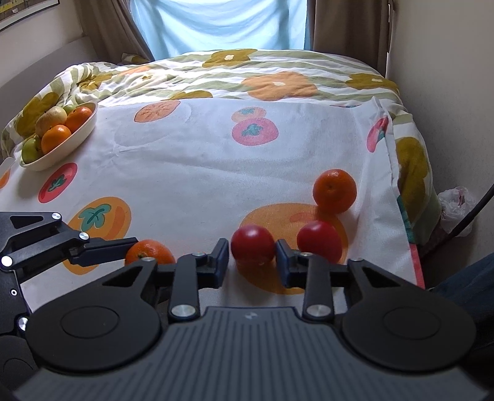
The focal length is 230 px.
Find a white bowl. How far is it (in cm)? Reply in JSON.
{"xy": [77, 138], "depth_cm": 29.2}
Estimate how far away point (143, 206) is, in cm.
21.3
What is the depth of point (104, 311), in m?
0.05
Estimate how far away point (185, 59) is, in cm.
115.7
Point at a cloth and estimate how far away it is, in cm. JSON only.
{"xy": [201, 172], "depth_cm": 23.9}
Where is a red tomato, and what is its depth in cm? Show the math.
Location: (253, 245)
Opposite edges: (253, 224), (253, 266)
Apparent size = 266 - 224 = 42 px
Physical size ~ 2.8 cm
Depth = focal length * physical size / apparent size = 230 * 2.8 / 42 = 15.3 cm
